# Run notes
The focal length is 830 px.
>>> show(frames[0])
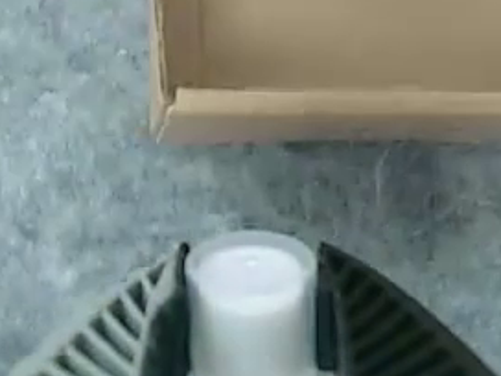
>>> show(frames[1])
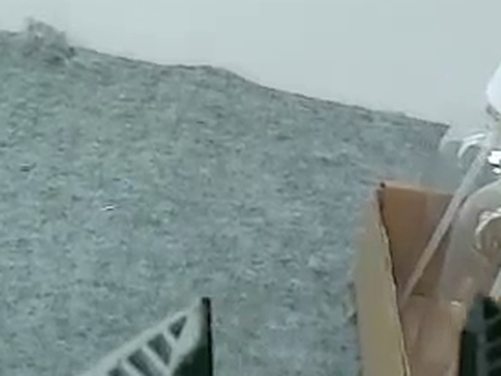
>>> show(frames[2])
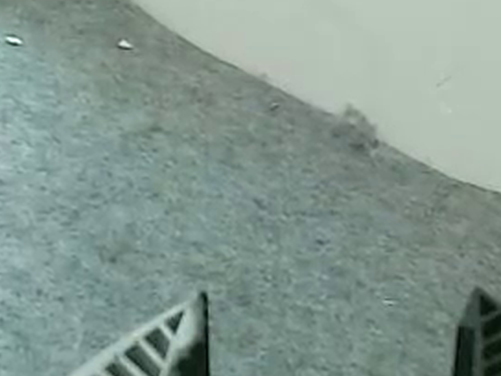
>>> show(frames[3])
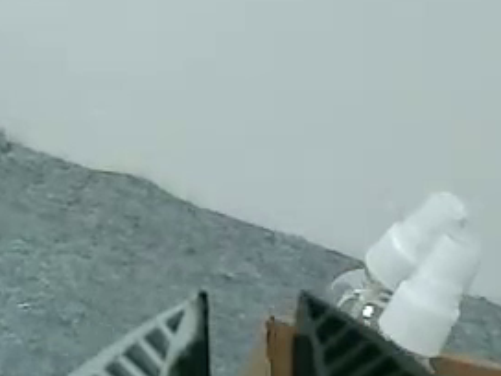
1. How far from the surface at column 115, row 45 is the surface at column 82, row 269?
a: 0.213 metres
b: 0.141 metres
b
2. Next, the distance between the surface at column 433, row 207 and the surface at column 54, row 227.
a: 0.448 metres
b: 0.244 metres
b
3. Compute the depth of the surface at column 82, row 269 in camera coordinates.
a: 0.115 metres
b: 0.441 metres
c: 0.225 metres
b
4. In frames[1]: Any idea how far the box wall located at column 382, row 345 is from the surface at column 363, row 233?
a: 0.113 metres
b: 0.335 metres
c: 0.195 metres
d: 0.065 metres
d
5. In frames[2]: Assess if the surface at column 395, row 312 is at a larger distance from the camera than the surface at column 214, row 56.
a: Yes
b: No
b
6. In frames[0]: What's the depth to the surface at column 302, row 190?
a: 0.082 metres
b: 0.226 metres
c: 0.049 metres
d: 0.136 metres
b
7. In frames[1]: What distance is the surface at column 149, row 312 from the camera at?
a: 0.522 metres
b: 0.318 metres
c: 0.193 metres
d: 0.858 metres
b
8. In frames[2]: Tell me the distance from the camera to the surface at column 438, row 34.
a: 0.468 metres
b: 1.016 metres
a
